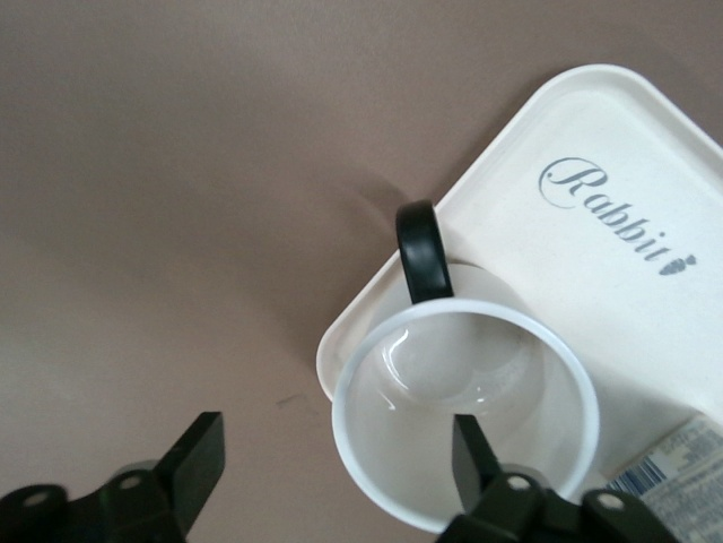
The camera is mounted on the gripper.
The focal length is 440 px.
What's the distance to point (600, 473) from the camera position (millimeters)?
Maybe 248 millimeters.

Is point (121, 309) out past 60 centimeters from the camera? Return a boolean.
false

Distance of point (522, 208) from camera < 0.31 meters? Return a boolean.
true

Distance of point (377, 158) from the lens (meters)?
I'd estimate 0.226 meters.

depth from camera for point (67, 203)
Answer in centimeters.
Close to 25.5 centimeters.

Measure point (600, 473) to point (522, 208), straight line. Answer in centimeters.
They're about 15.9 centimeters apart.

